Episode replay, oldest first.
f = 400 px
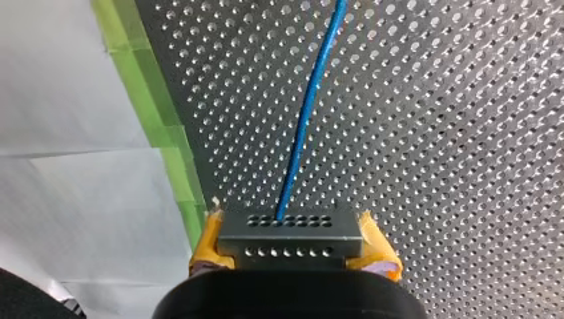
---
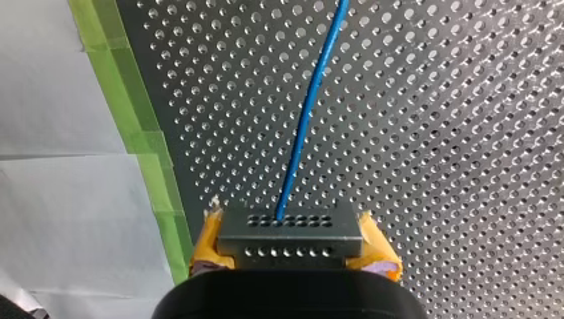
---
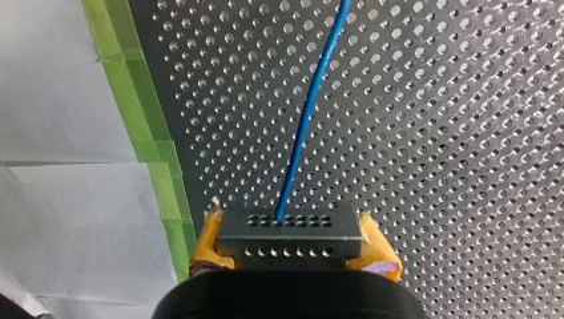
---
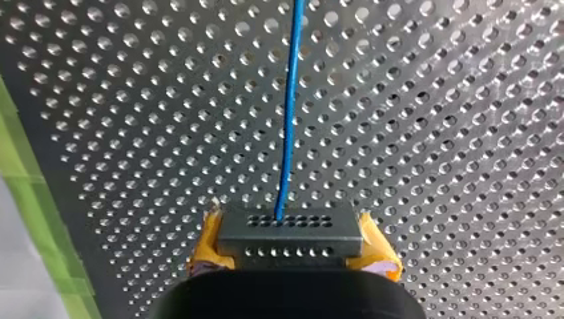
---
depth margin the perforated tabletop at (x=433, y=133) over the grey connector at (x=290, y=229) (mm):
187
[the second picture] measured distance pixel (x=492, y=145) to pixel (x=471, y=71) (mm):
84
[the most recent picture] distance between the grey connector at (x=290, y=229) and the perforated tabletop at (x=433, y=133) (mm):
221
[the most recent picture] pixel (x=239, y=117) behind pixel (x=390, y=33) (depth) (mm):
42
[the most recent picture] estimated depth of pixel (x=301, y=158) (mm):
320
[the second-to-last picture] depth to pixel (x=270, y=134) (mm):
439
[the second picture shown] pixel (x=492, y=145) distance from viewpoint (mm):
412
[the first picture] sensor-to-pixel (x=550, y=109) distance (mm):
413
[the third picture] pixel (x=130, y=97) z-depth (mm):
444
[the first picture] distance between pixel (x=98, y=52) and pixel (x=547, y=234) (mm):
567
